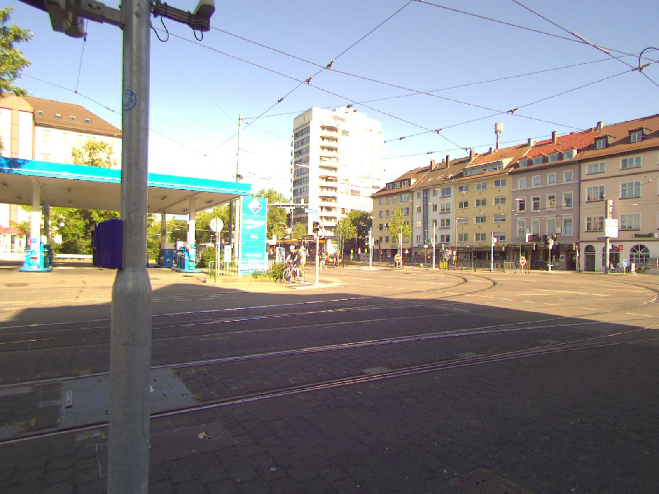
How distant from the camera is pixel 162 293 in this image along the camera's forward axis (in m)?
13.2

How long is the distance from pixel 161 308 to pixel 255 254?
1074 centimetres

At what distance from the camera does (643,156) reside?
166 ft

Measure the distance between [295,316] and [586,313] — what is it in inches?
266

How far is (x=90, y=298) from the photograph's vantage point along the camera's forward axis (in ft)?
37.8

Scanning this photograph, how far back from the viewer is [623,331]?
25.0ft

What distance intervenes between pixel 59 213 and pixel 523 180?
63902mm

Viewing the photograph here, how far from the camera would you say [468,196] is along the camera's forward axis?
71179 mm

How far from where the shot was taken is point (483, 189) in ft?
226

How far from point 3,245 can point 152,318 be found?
4915 cm

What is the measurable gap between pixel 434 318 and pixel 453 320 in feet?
1.21

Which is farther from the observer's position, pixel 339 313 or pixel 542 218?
pixel 542 218

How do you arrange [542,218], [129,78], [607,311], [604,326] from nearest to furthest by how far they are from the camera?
[129,78]
[604,326]
[607,311]
[542,218]

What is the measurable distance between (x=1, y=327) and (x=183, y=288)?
323 inches

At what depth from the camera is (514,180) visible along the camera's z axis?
64315 mm

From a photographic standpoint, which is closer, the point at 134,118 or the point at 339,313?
the point at 134,118

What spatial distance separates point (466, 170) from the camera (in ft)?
237

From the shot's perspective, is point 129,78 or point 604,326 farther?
point 604,326

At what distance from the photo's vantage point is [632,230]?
51.4 m

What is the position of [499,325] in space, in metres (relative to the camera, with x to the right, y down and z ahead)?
(3.24, 1.44, 7.91)

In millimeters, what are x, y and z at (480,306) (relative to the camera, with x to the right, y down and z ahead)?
(3827, 1462, 10526)

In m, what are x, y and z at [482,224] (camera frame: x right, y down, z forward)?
(25.38, -3.62, 68.91)

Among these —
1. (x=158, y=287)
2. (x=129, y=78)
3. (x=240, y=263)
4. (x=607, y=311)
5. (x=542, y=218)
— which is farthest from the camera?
(x=542, y=218)
